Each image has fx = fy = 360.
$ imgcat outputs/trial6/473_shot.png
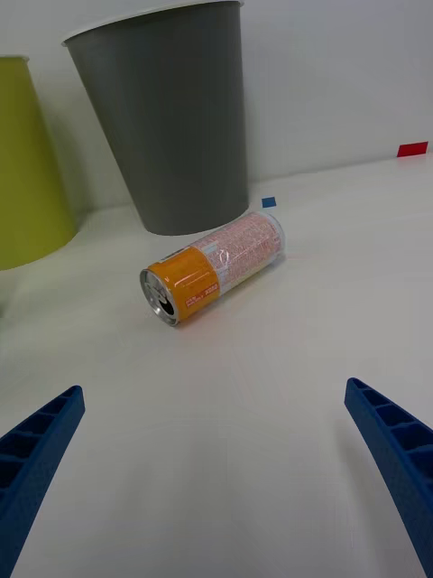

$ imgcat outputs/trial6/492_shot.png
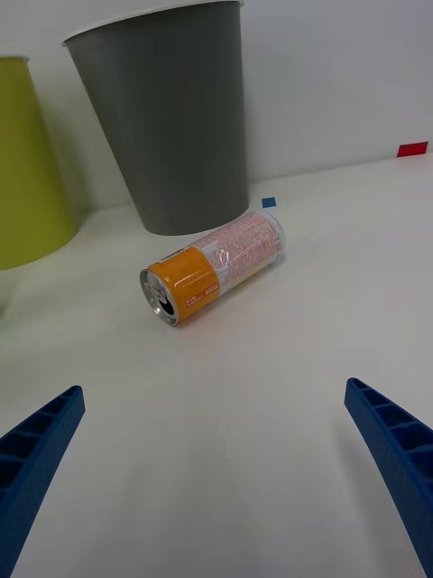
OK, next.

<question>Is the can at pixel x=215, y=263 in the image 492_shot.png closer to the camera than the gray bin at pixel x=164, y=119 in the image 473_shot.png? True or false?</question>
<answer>true</answer>
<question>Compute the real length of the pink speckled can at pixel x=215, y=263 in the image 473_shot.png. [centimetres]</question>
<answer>13.7 cm</answer>
